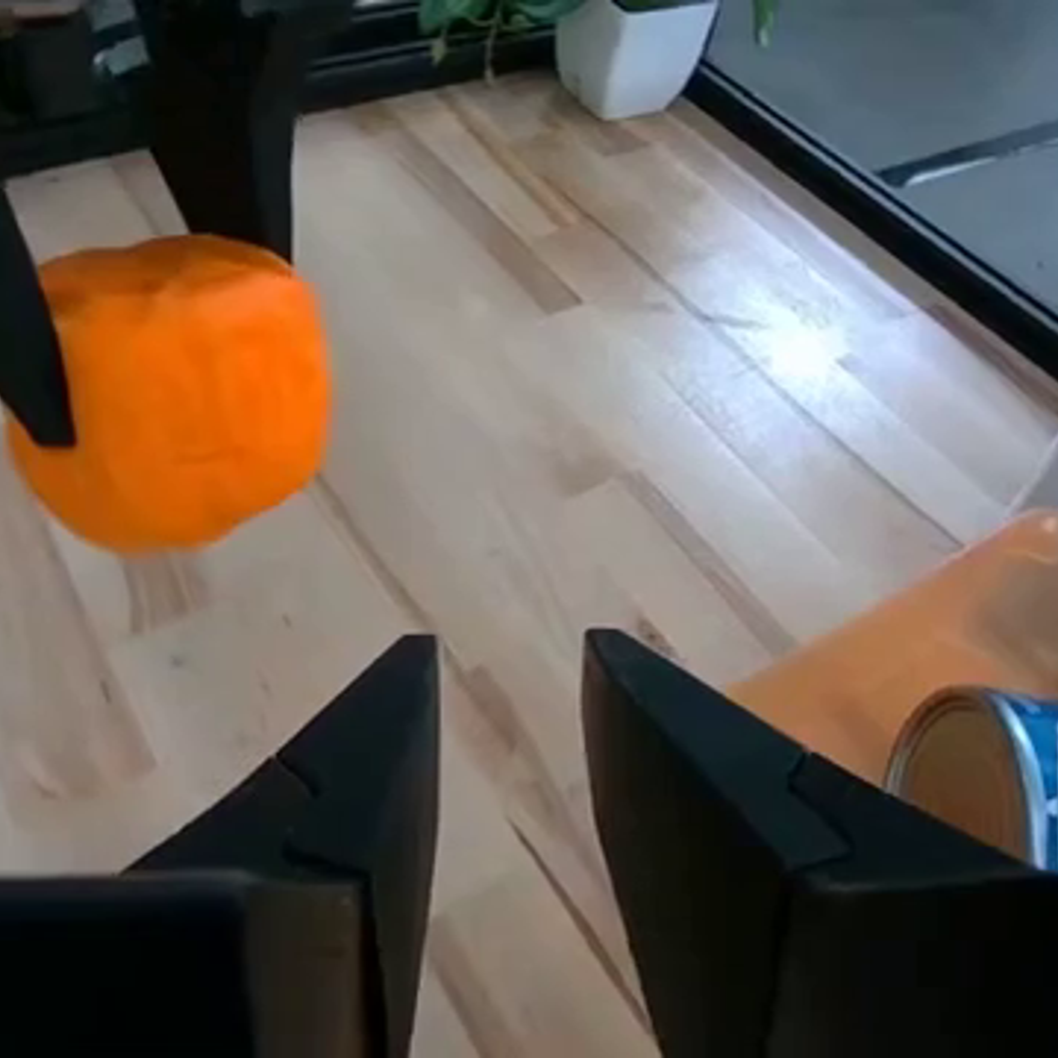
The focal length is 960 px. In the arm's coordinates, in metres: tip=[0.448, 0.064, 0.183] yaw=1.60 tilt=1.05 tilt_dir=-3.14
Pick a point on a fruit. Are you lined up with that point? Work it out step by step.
Fruit: pixel (186, 312)
Going straight down, the gripper lands at: (449, 1042)
Error right in the picture ≈ -0.058 m
Error up in the picture ≈ 0.092 m
Picture right, in the arm's axes = (cos(yaw), sin(yaw)) = (cos(1.60), sin(1.60)) = (-0.029, 1.000)
Picture up, in the arm's axes = (-sin(yaw), cos(yaw)) = (-1.000, -0.029)
Move = error right × picture right + error up × picture up = -0.058 × (-0.029, 1.000) + 0.092 × (-1.000, -0.029) = (-0.090, -0.061) m
New position = tip + move = (0.448, 0.064) + (-0.090, -0.061) = (0.358, 0.003) m
Distance to move = √((-0.090)² + (-0.061)²) = 0.109 m
Lined up (within 0.02 m)? 0.109 ≥ 0.02, so no
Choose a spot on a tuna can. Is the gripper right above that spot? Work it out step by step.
Tuna can: pixel (1015, 765)
Going straight down, the gripper lands at: (449, 1042)
Error right in the picture ≈ 0.137 m
Error up in the picture ≈ 0.048 m
Picture right, in the arm's axes = (cos(yaw), sin(yaw)) = (cos(1.60), sin(1.60)) = (-0.029, 1.000)
Picture up, in the arm's axes = (-sin(yaw), cos(yaw)) = (-1.000, -0.029)
Move = error right × picture right + error up × picture up = 0.137 × (-0.029, 1.000) + 0.048 × (-1.000, -0.029) = (-0.052, 0.136) m
New position = tip + move = (0.448, 0.064) + (-0.052, 0.136) = (0.396, 0.200) m
Distance to move = √((-0.052)² + 0.136²) = 0.146 m
Lined up (within 0.02 m)? 0.146 ≥ 0.02, so no
